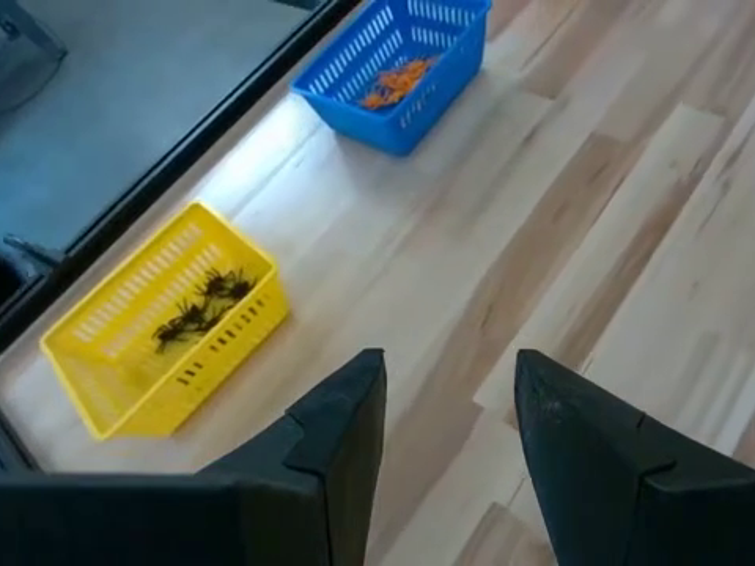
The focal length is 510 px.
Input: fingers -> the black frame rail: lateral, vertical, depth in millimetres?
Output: 307 mm to the left, then 183 mm down, then 206 mm forward.
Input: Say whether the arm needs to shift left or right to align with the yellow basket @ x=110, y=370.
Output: Left.
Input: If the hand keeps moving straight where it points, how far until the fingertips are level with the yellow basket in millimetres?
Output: Around 245 mm.
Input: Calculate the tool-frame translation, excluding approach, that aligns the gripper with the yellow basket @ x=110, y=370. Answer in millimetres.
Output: 239 mm to the left, then 136 mm down.
